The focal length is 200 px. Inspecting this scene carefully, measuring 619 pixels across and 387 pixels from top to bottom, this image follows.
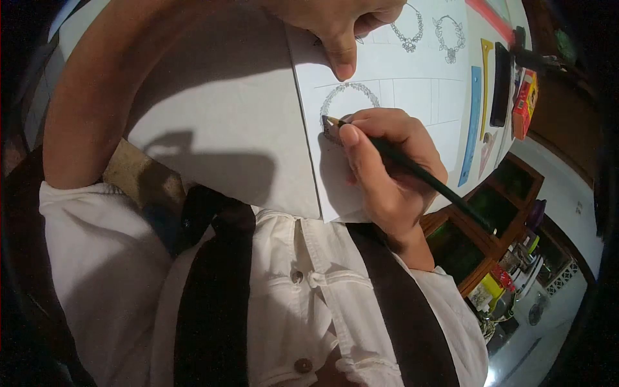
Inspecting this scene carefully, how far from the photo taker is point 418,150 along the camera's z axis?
0.11 metres

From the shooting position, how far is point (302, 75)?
128 millimetres

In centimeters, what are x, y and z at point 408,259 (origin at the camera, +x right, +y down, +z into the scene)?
(15.1, 10.1, 25.2)

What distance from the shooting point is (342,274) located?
181mm

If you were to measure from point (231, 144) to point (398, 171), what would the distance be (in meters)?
0.13

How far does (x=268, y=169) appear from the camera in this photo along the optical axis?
165mm

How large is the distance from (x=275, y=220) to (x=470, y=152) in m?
0.33

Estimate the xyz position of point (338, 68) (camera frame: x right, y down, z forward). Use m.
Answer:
(0.025, -0.094, 0.129)

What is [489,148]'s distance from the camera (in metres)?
0.26

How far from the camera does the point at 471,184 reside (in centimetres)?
29.4

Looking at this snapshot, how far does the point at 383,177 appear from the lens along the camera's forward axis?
0.14 meters

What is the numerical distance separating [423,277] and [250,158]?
0.891ft

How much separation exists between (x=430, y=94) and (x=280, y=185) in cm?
18.7

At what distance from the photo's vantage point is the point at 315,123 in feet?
0.51

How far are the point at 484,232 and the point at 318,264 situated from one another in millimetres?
835

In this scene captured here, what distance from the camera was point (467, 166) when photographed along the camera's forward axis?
0.838ft

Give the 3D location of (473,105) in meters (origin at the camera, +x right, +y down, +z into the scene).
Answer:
(0.244, -0.124, 0.189)
